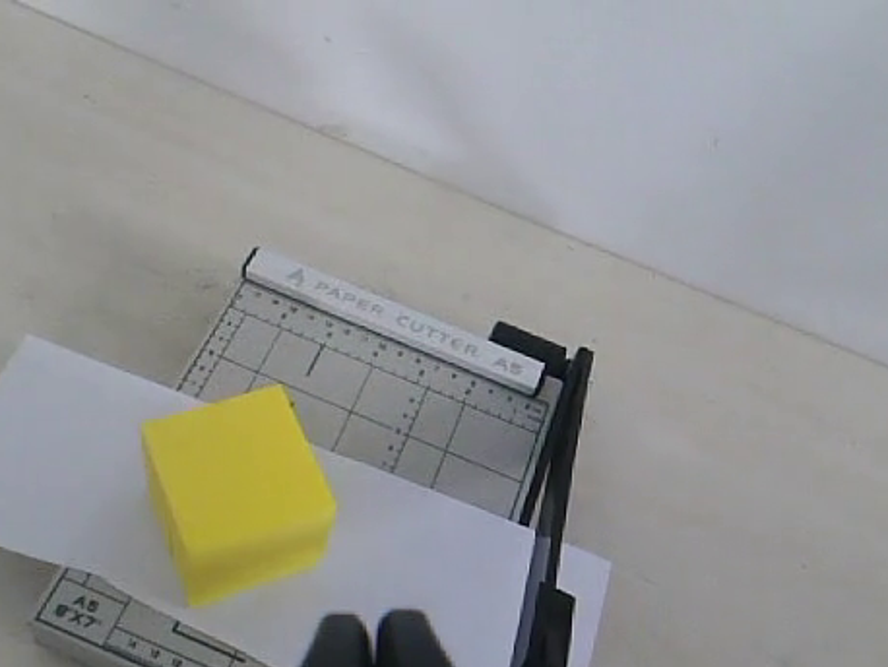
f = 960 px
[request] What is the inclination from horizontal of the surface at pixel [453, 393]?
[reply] 3°
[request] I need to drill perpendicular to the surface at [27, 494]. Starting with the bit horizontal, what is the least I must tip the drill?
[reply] 88°
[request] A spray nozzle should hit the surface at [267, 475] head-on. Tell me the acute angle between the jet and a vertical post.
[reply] 1°
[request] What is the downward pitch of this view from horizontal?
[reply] 52°
